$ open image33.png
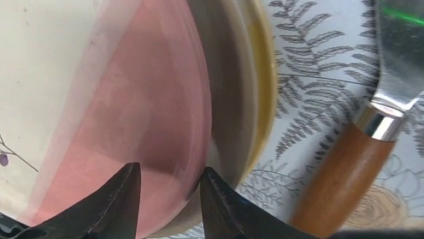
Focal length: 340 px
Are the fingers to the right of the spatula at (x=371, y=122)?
no
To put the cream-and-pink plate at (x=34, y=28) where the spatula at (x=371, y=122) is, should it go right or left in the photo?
right
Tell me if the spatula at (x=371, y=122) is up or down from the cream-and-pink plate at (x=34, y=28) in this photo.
down
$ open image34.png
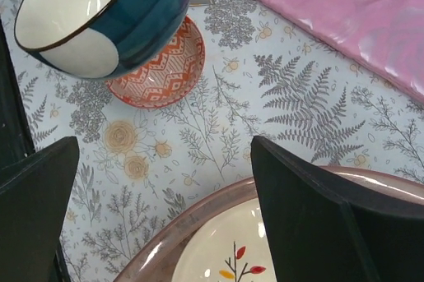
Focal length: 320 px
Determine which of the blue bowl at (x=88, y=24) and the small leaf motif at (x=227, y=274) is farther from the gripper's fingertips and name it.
the small leaf motif
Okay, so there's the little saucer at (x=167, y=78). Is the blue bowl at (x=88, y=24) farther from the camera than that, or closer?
closer
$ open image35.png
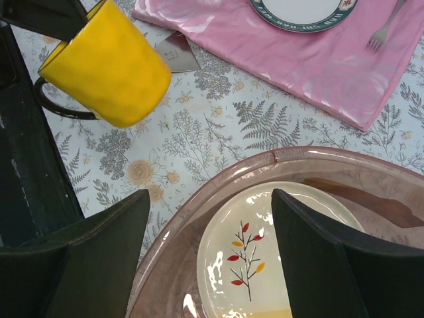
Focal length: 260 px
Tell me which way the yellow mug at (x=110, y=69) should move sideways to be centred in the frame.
right
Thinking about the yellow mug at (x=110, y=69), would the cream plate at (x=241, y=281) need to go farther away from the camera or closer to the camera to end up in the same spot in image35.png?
closer
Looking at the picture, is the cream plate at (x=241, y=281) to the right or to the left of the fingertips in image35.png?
right
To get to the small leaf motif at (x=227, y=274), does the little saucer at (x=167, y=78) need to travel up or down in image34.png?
down
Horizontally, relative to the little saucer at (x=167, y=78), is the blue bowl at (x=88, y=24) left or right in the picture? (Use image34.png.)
left
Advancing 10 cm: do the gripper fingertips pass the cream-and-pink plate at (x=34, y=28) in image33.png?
yes
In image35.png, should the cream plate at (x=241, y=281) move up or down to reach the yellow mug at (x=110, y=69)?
up
